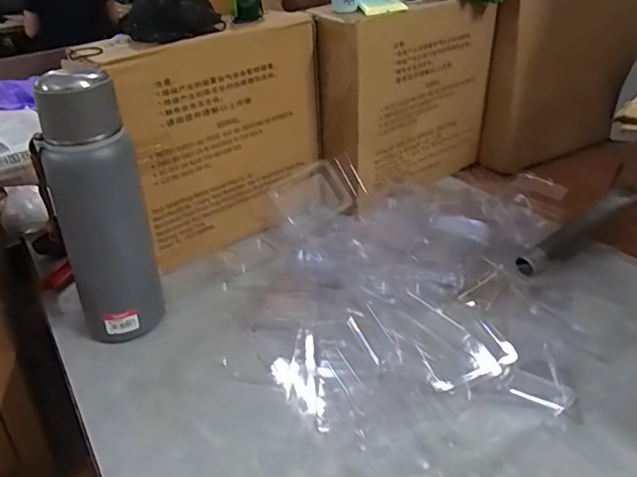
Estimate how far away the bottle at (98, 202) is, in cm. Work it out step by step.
Edges: (57, 70), (134, 339)
Physical size ≈ 27.3 cm
Size in the image = √((134 − 57)² + (339 − 70)²) = 280 px
Focal length ≈ 520 px
Distance from the camera = focal length × physical size / size in the image = 520 × 27.3 / 280 = 50.7 cm
